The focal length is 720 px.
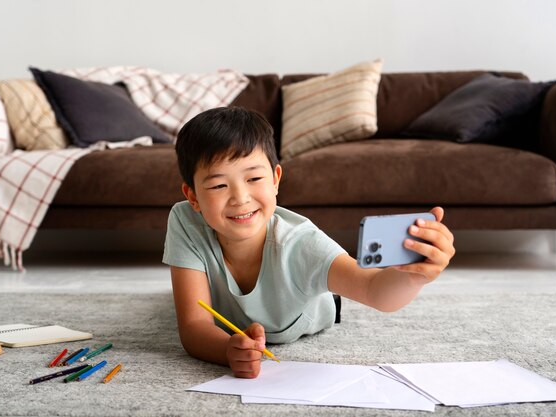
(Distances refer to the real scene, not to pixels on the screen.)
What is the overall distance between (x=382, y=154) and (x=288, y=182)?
0.36 meters

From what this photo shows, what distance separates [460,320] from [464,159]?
973 millimetres

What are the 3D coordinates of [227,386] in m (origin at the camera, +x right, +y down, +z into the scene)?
(-0.09, 0.30, 1.23)

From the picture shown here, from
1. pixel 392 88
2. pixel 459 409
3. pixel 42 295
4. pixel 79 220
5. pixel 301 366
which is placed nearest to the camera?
pixel 459 409

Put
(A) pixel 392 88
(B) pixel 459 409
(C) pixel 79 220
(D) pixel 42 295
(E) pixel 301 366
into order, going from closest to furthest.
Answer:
(B) pixel 459 409
(E) pixel 301 366
(D) pixel 42 295
(C) pixel 79 220
(A) pixel 392 88

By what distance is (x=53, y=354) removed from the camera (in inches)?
58.7

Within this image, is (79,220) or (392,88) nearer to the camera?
(79,220)

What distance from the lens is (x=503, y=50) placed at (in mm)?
3566

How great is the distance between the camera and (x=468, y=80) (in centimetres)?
331

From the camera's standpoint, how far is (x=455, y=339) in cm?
161

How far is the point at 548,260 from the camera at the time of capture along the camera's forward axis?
3.09 metres

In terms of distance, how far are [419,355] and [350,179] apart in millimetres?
1251

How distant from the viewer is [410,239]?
3.73ft

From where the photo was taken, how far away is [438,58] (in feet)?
11.8

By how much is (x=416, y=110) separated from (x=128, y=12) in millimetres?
1556

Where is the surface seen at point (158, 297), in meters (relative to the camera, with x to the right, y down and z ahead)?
(-0.36, 0.27, 2.20)

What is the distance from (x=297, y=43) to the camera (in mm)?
3663

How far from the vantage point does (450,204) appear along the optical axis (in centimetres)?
266

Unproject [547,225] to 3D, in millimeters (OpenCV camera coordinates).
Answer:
(977, 62, 2630)

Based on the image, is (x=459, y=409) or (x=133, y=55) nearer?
(x=459, y=409)

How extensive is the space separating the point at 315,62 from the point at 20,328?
2.36m

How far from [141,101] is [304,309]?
81.6 inches

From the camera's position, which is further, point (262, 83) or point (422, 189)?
point (262, 83)
